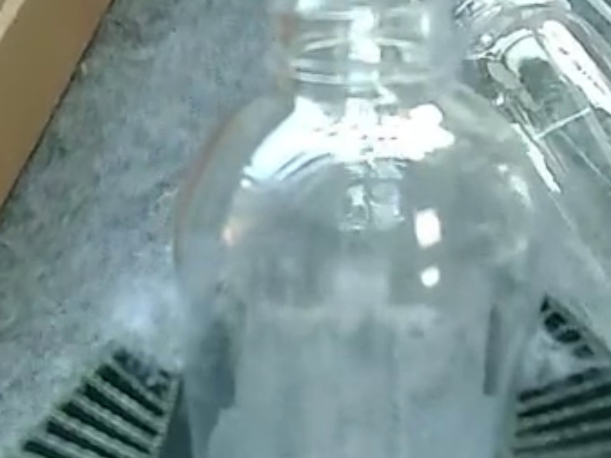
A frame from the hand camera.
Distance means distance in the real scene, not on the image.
Let me check the distance from pixel (517, 442) to pixel (107, 158). Reply in plain English.
Roughly 17.6 centimetres.
What's the distance to pixel (107, 158) from the camera position? Reply in plain English.
Its depth is about 24.4 centimetres.
What's the range from the camera to pixel (4, 209)? Reply in plain English.
I'd estimate 23.9 centimetres.
In terms of depth, which comes first from the camera: pixel (232, 107) or pixel (182, 426)? Reply in plain English.
Pixel (182, 426) is the nearer one.
